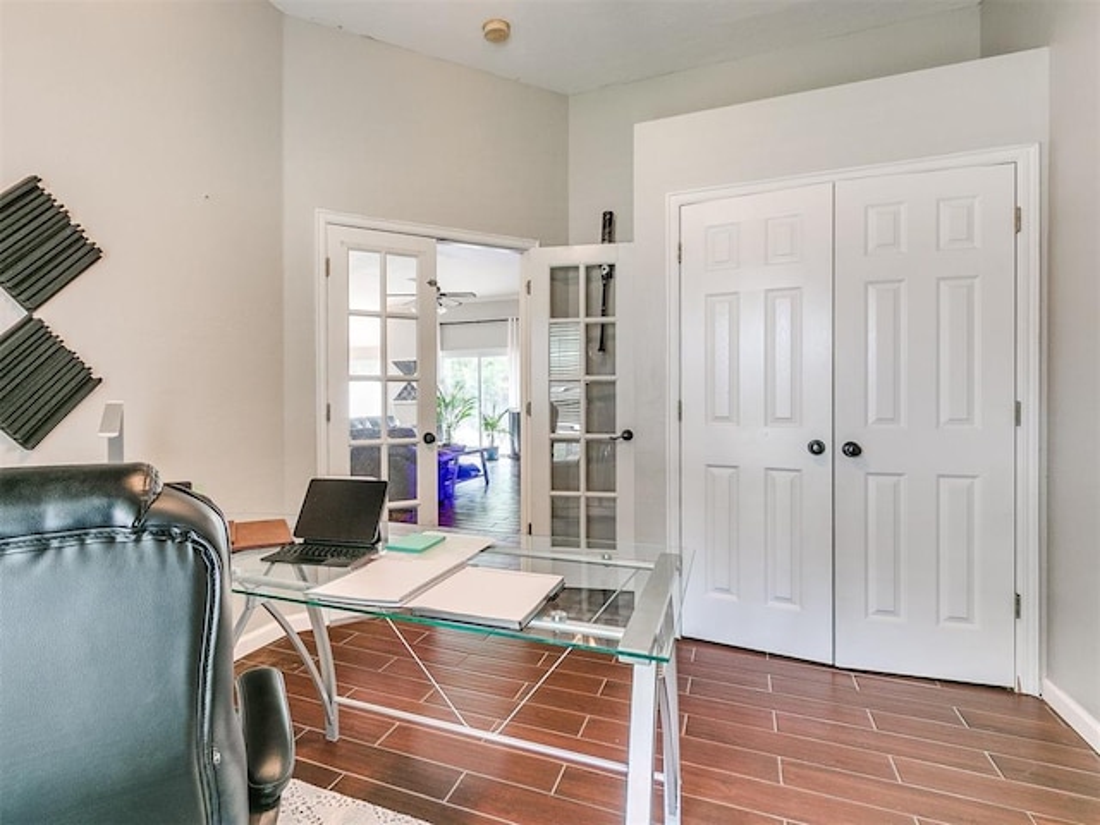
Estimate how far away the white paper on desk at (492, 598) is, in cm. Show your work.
Edges: (402, 607), (563, 583)
Real span ≈ 34.8 cm
Span in the image = √((563 − 402)² + (607 − 583)²) = 163 px
Focal length ≈ 550 px
Depth = focal length × real span / span in the image = 550 × 34.8 / 163 = 117.4 cm
